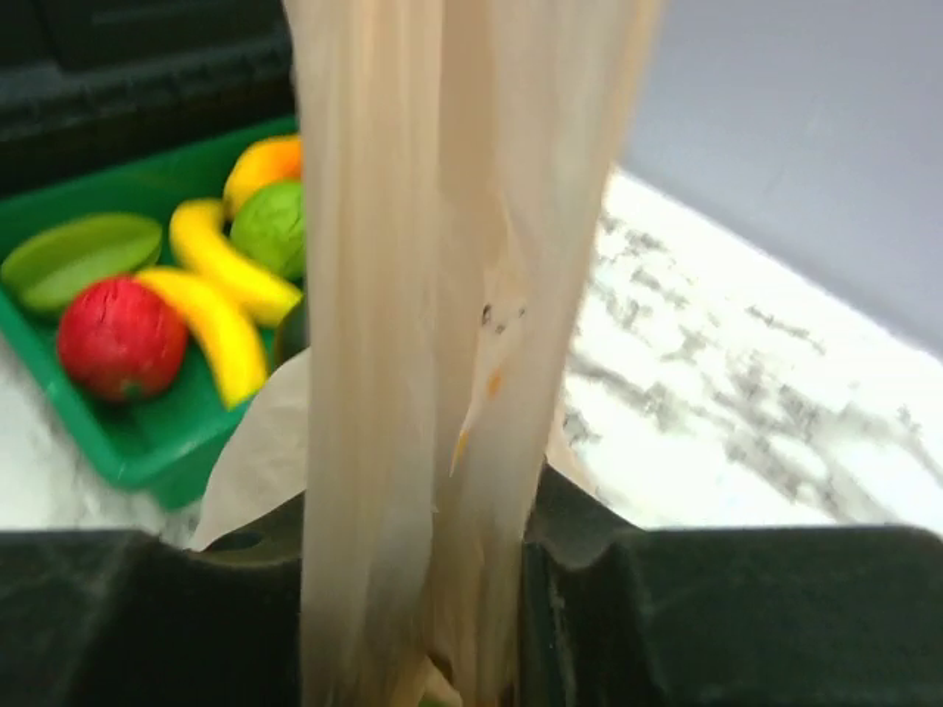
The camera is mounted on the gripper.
**Question:** For someone standing opposite the camera and facing it, is the green fruit located at (267, 231) to their left or right of the red fruit located at (123, 338)?
**Answer:** left

**Question:** Along the image's horizontal, which way should someone push the red fruit located at (123, 338) to move it toward the green fruit located at (267, 231), right or left?
**Answer:** right

**Question:** With pixel rows counted downward from the top edge, which has the smaller row number, the red fruit located at (123, 338) or the green fruit located at (267, 231)?
**Answer:** the green fruit

